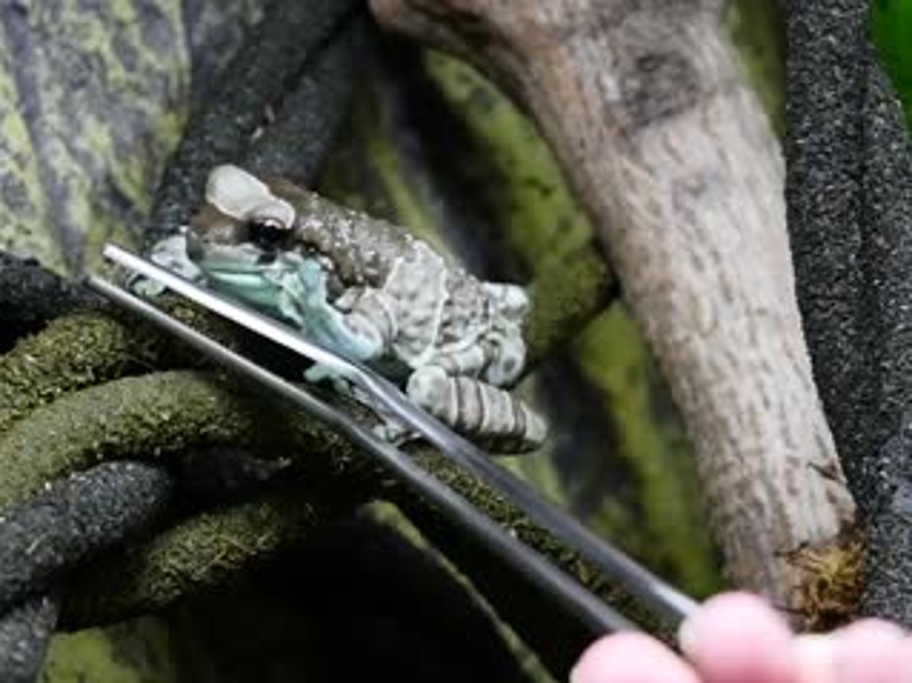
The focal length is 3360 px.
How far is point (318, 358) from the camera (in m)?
0.51
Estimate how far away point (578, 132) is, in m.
0.59
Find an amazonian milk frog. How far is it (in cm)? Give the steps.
Location: (367, 298)
Opposite edges: (204, 207), (544, 424)
Size in the image = √((544 - 204)² + (424 - 207)²) = 403 px
Real size ≈ 6.3 cm
Depth = focal length × real size / size in the image = 3360 × 6.3 / 403 = 52.5 cm
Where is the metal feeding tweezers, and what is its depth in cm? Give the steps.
Location: (407, 470)
Opposite edges: (104, 252), (676, 624)
Size in the image = √((676 - 104)² + (624 - 252)²) = 682 px
Real size ≈ 10.1 cm
Depth = focal length × real size / size in the image = 3360 × 10.1 / 682 = 49.8 cm
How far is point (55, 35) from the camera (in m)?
0.60
